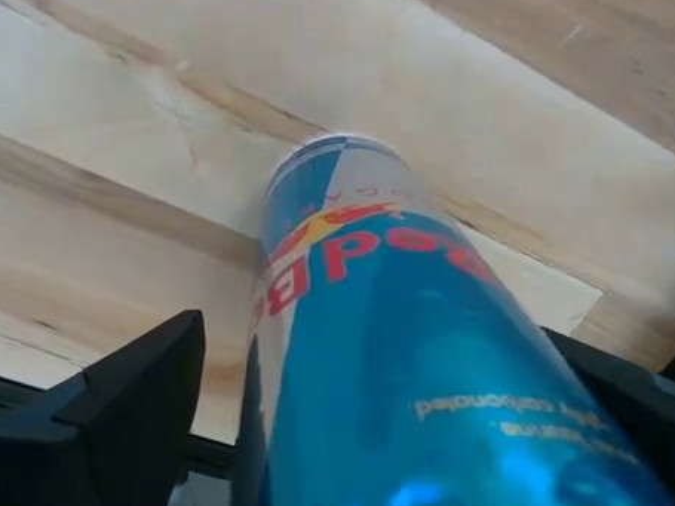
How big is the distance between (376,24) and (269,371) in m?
0.110

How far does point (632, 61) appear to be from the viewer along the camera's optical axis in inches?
5.93

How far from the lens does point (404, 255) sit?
7.8 centimetres

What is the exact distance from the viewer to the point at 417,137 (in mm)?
153

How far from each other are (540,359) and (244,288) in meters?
0.122

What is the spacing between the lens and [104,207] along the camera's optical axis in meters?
0.152

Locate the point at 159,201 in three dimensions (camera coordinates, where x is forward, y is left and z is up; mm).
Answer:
(153, 58, 17)

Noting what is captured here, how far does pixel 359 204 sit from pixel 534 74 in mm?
89

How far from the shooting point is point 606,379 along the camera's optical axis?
0.075 m

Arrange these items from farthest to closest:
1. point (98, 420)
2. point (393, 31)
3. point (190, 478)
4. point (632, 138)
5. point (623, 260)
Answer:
point (190, 478), point (623, 260), point (632, 138), point (393, 31), point (98, 420)

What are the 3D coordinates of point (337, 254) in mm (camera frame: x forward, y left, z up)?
(80, 0, 0)

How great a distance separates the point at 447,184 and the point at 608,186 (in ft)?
0.188

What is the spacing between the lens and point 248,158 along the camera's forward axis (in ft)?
0.493

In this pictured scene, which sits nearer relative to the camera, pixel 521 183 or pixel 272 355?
pixel 272 355

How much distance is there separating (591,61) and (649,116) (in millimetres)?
29

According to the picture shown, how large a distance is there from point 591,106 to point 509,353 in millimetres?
124

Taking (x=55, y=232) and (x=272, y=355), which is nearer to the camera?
(x=272, y=355)

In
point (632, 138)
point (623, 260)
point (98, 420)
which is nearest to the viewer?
point (98, 420)

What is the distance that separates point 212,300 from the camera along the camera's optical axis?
0.172 m

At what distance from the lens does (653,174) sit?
0.169m

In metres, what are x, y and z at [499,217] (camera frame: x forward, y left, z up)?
(0.170, -0.056, 0.012)

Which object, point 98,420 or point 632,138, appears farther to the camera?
point 632,138

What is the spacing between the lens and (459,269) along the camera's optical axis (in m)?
0.079
